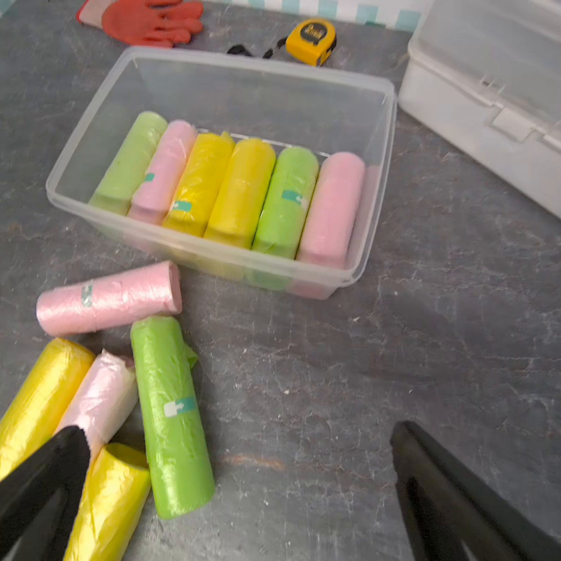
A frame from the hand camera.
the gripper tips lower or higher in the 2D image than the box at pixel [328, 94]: lower
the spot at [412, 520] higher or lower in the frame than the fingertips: lower
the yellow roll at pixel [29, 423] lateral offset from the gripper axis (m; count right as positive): -0.180
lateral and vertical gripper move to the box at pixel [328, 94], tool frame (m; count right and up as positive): (+0.092, +0.096)
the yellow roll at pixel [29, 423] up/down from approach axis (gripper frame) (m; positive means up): -0.142
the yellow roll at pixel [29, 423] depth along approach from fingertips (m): 0.124
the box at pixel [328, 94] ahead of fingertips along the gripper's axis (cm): 30.3
